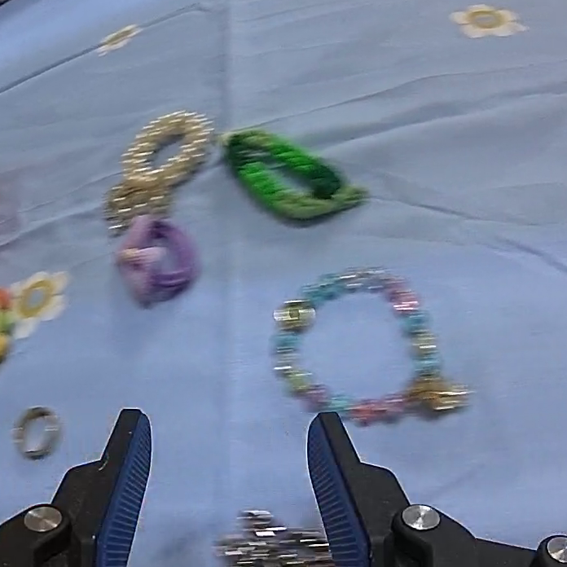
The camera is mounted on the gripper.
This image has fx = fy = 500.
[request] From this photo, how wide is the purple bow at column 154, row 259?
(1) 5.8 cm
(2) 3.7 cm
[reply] 2
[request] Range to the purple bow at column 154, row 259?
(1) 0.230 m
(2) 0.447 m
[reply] 1
